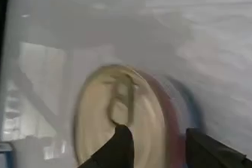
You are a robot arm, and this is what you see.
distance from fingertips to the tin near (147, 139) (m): 0.023
